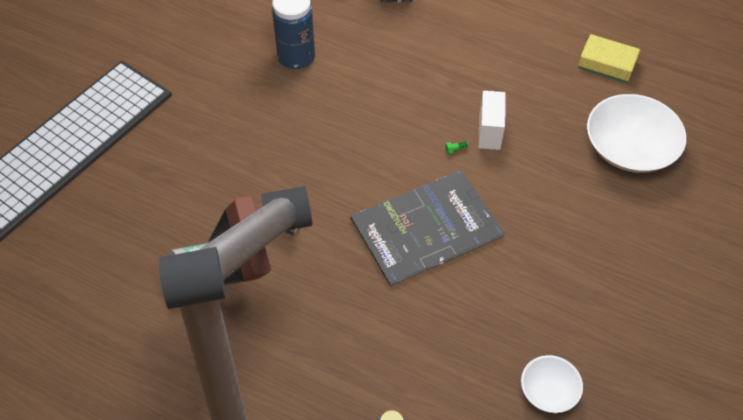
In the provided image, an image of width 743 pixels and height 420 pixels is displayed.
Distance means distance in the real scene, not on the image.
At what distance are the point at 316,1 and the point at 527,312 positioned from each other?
0.784 m

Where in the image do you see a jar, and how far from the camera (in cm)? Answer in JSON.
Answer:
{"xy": [293, 32], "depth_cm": 163.6}

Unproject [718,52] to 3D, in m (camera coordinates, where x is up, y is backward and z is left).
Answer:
(0.303, -1.750, -0.664)

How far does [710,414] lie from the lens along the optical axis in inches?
52.81

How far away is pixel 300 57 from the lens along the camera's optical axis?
1691 mm

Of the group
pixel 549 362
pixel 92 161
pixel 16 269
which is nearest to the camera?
pixel 549 362

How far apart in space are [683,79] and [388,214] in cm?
63.9

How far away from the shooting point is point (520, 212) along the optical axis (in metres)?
1.542

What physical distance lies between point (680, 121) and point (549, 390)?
55.6cm

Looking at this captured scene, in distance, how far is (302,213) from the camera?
113.3 cm

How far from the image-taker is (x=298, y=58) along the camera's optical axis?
1.691 m

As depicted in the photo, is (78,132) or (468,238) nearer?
(468,238)

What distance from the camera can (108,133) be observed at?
1616 mm

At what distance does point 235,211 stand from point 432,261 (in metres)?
0.365

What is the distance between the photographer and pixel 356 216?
152.3 centimetres

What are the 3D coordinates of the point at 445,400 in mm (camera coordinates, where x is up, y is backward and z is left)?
(-282, -1353, -110)

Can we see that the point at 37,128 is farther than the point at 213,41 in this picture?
No

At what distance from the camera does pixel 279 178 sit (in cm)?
158.0
